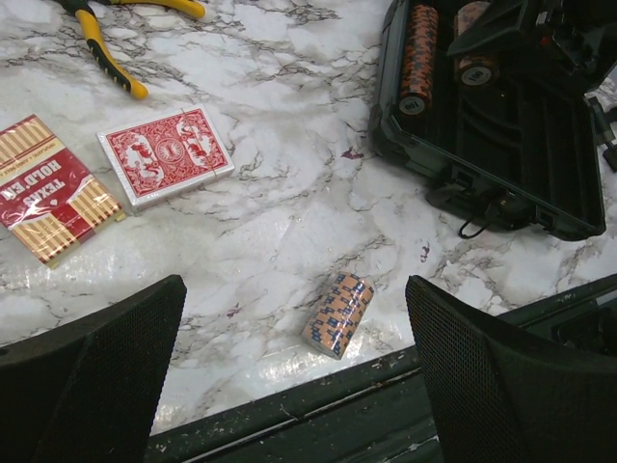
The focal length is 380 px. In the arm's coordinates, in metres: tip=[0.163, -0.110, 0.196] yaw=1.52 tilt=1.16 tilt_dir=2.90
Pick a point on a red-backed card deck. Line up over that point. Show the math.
Red-backed card deck: pixel (172, 153)
Where the gripper would land: (214, 308)
Error right in the picture ≈ -0.044 m
Error up in the picture ≈ 0.123 m
Picture right, in the arm's axes = (cos(yaw), sin(yaw)) = (cos(1.52), sin(1.52)) = (0.051, 0.999)
Picture up, in the arm's axes = (-sin(yaw), cos(yaw)) = (-0.999, 0.051)
Move = error right × picture right + error up × picture up = -0.044 × (0.051, 0.999) + 0.123 × (-0.999, 0.051) = (-0.125, -0.038) m
Target = tip + move = (0.163, -0.110) + (-0.125, -0.038) = (0.038, -0.148) m
Length of the move = √((-0.125)² + (-0.038)²) = 0.131 m
Lined up already (within 0.02 m)? 0.131 ≥ 0.02, so no
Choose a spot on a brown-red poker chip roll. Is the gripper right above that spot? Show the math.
Brown-red poker chip roll: pixel (420, 42)
Where the gripper would land: (214, 308)
Error right in the picture ≈ 0.194 m
Error up in the picture ≈ 0.284 m
Picture right, in the arm's axes = (cos(yaw), sin(yaw)) = (cos(1.52), sin(1.52)) = (0.051, 0.999)
Picture up, in the arm's axes = (-sin(yaw), cos(yaw)) = (-0.999, 0.051)
Move = error right × picture right + error up × picture up = 0.194 × (0.051, 0.999) + 0.284 × (-0.999, 0.051) = (-0.274, 0.208) m
Target = tip + move = (0.163, -0.110) + (-0.274, 0.208) = (-0.111, 0.098) m
Length of the move = √((-0.274)² + 0.208²) = 0.344 m
Lined up (within 0.02 m)? 0.344 ≥ 0.02, so no
